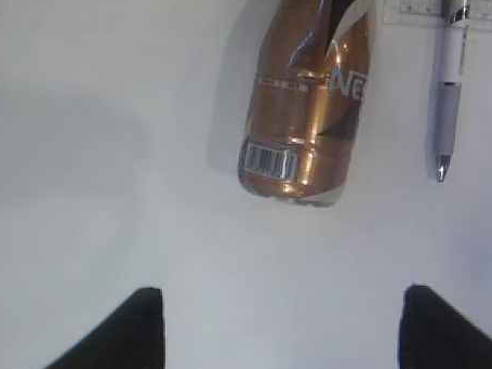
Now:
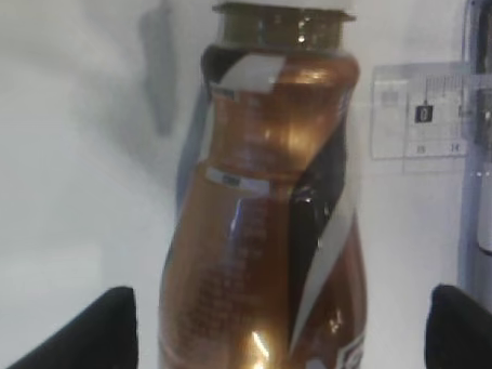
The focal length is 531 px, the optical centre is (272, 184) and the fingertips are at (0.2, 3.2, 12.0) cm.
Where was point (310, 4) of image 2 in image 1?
out of view
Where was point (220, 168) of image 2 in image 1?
out of view
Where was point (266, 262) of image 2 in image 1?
[320, 10]
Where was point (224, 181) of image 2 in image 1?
out of view
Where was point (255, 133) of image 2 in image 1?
out of view
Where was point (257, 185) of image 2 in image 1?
out of view
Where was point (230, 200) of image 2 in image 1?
out of view
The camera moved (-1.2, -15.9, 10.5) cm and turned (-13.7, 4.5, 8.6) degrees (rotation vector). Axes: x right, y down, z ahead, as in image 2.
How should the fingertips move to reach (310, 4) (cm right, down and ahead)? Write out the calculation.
Same point in image 1: out of view, so can't triangulate
Depth ≈ 11.1 cm
Right of the camera = (x − centre x) × depth / focal length = (310 − 272) × 11.1 / 531 = 0.8 cm
Down from the camera = (y − centre y) × depth / focal length = (4 − 184) × 11.1 / 531 = -3.8 cm
Offset = (right, down, depth) − fingertips = (0.8, -3.8, 11.1) − (0.2, 3.2, 12.0) = (0.6, -7.0, -0.9) cm
Between the fingers? no
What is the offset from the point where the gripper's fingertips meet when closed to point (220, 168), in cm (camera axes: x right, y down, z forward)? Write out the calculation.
Same point in image 1: out of view, so can't triangulate
Depth ≈ 12.4 cm
Right of the camera = (x − centre x) × depth / focal length = (220 − 272) × 12.4 / 531 = -1.2 cm
Down from the camera = (y − centre y) × depth / focal length = (168 − 184) × 12.4 / 531 = -0.4 cm
Offset = (right, down, depth) − fingertips = (-1.2, -0.4, 12.4) − (0.2, 3.2, 12.0) = (-1.4, -3.6, 0.4) cm
Between the fingers? no
